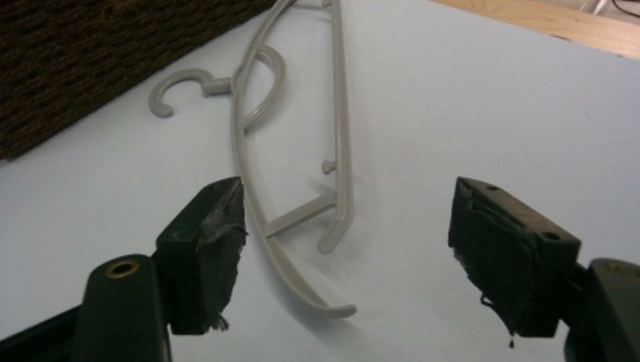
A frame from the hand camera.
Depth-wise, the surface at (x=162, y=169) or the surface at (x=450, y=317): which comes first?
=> surface at (x=450, y=317)
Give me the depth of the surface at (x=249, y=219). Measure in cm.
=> 22.9
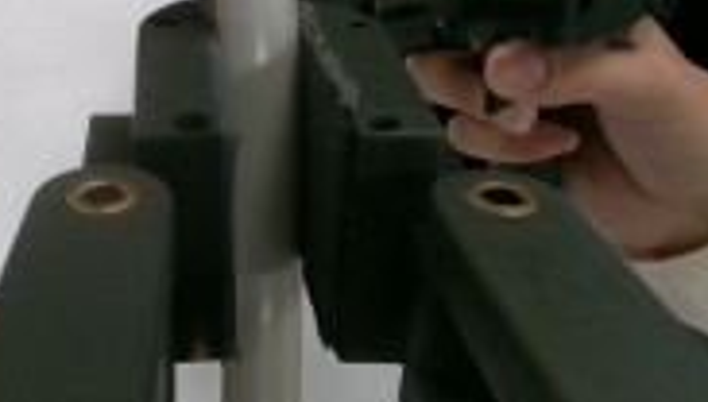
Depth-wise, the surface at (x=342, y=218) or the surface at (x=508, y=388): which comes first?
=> surface at (x=508, y=388)
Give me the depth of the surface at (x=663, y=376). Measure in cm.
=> 6.2
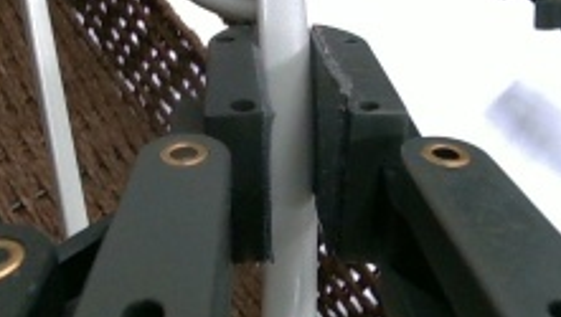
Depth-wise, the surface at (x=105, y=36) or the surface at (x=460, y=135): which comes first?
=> surface at (x=105, y=36)
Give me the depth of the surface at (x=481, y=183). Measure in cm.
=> 7.4
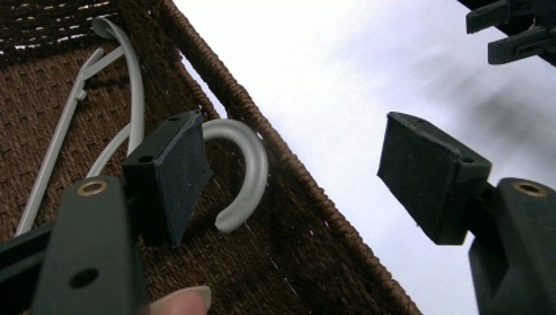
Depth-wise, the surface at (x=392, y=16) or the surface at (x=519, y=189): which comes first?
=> surface at (x=519, y=189)
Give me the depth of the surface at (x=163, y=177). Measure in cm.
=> 7.8
